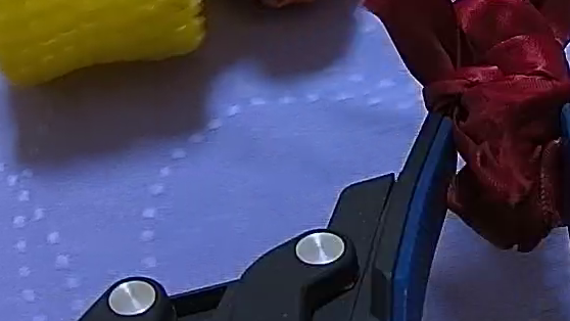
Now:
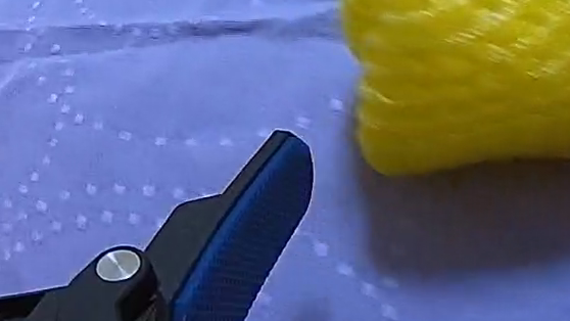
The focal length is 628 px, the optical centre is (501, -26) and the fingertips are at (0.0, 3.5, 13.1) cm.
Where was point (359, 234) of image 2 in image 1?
[10, 141]
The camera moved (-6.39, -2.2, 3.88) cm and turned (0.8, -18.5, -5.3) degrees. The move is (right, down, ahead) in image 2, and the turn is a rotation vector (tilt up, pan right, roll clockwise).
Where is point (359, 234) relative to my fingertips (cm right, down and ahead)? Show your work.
Same point in image 1: (10, 141)
Lens distortion: significant, but it mostly cancels in the depth
Corrected for the turn = (10, 141) rotated by (-0.8, 18.5, 5.3) degrees = (267, 92)
Disparity in y = 92 − 234 = -142 px
Pixels from centre = 92 − (-26) = 118 px
Depth = (focal length × move down − pixels from centre × move ahead) ÷ disparity = (628 × (-2.2) − 118 × 3.88) ÷ (-142) = (-1381.6 − 457.84) ÷ (-142) = -1839.44 ÷ (-142) = 13.0 cm
Right of the camera ≈ -3.2 cm
Down from the camera ≈ 5.8 cm
Offset = (right, down, depth) − fingertips = (-3.2, 5.8, 13.0) − (0.0, 3.5, 13.1) = (-3.2, 2.3, -0.1) cm
Would closing now pinch that exact spot? no
